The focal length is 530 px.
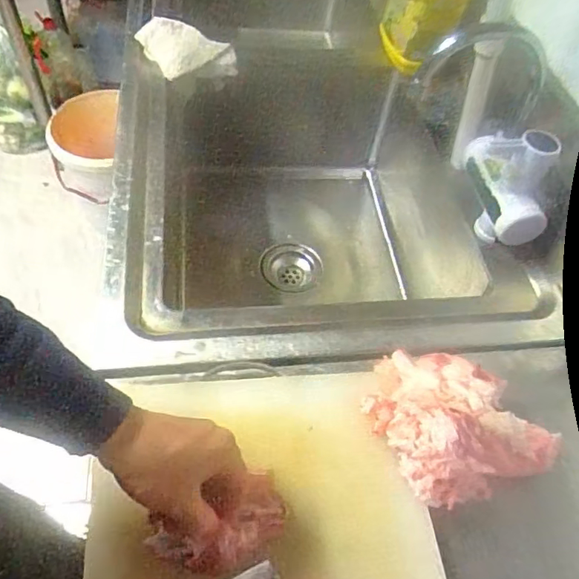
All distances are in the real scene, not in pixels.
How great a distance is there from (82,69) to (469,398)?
1555mm

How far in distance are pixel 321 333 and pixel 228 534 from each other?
241 mm

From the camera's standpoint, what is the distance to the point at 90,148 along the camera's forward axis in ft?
5.147

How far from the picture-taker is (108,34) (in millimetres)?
1503

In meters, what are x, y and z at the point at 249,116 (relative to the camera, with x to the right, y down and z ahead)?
(-0.077, -0.335, 1.021)

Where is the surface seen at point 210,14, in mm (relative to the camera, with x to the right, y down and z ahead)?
(-231, -804, 1539)

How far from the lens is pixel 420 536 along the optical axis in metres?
0.447

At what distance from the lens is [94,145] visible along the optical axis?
1.555 metres

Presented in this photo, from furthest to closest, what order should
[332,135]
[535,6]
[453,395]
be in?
1. [332,135]
2. [535,6]
3. [453,395]

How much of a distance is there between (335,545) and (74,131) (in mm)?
1481

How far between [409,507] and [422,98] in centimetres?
71.0

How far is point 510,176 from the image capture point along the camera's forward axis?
63.9cm

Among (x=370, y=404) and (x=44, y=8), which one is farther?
(x=44, y=8)

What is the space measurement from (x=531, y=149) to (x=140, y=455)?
1.732 ft

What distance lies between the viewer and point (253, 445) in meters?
0.482

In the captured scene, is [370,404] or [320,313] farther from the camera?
[320,313]

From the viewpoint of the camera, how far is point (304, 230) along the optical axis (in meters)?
1.022

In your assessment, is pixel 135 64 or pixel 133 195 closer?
pixel 133 195

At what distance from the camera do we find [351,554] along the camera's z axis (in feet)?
1.432

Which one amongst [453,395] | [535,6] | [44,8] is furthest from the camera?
[44,8]

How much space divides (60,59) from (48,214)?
0.463 metres

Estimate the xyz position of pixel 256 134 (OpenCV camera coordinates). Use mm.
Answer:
(-65, -307, 1044)

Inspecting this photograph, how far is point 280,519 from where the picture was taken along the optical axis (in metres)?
0.439
